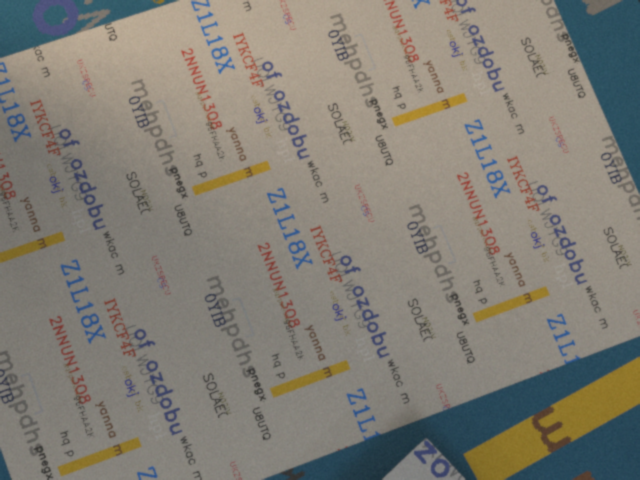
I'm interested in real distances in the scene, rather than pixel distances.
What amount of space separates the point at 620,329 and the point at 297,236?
14.5 centimetres

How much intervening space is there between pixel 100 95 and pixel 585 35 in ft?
0.718

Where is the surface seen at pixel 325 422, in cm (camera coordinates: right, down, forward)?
(0.2, 7.6, 77.3)

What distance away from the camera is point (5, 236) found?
2.554 ft

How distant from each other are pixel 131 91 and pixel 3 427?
0.510 ft

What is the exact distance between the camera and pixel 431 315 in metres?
0.790

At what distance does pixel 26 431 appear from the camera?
75.9cm

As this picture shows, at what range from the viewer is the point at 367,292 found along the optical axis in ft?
2.590

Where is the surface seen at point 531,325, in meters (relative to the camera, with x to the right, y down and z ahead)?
(0.091, 0.037, 0.794)

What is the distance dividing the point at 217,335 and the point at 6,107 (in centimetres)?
13.4

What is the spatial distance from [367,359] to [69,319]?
0.127 meters

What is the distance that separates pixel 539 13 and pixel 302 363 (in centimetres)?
19.4

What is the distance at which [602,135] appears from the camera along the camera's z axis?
2.688ft

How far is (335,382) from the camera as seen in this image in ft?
2.552

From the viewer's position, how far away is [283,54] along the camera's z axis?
2.666 feet

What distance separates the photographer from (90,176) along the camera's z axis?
789mm

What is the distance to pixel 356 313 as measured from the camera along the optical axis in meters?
0.787

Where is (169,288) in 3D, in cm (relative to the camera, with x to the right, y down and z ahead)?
(-6.4, 2.1, 78.0)
